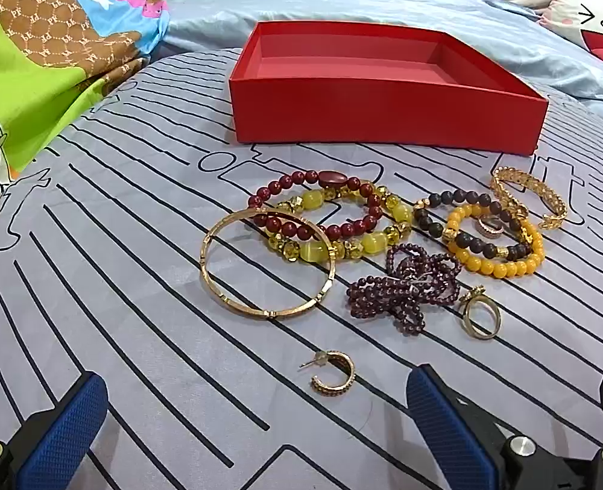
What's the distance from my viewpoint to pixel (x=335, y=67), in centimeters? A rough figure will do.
39 cm

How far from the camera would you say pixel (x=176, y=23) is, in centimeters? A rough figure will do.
51 cm

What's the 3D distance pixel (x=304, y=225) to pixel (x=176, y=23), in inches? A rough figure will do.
21 in

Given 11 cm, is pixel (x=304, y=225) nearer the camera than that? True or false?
false

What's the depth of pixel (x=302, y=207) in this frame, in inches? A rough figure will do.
8 in

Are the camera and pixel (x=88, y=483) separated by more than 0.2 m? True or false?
false

